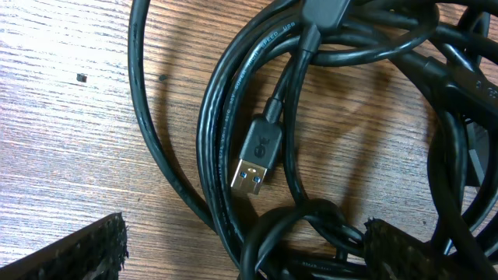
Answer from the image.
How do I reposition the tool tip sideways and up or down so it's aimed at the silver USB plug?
right: 0.001m, then up: 0.014m
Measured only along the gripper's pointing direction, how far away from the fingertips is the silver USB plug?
0.016m
